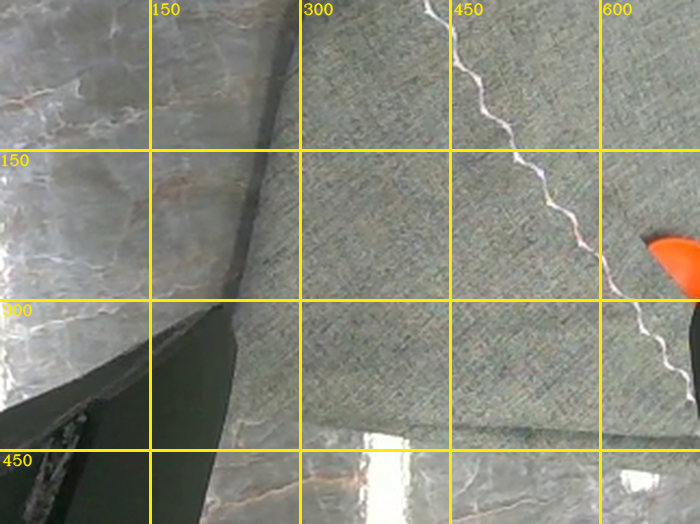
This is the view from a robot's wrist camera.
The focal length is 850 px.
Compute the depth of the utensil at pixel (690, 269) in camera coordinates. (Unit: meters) 0.339
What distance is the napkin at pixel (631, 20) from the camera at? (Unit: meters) 0.324
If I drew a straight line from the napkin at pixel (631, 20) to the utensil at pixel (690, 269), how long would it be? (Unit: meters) 0.105
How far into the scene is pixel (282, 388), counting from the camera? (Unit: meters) 0.298
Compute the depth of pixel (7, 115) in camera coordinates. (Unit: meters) 0.275
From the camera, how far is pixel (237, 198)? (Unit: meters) 0.297
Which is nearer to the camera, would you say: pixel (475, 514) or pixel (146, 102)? pixel (146, 102)
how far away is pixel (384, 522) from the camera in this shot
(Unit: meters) 0.330
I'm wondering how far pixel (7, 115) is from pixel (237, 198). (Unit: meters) 0.074
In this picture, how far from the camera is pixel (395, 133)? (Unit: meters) 0.292
